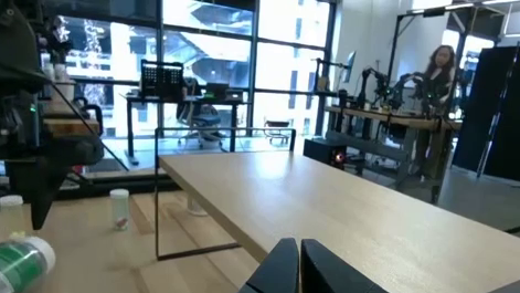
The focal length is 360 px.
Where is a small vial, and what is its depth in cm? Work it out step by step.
Position in the image: (117, 194)
Edges: (119, 189), (119, 229)
Size in pixels = 229 - 189 = 40 px
True size ≈ 6.4 cm
Distance = focal length · true size / size in pixels = 360 · 6.4 / 40 = 57.6 cm
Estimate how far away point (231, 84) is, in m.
4.316
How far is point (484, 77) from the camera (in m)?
4.240
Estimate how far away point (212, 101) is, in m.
4.250
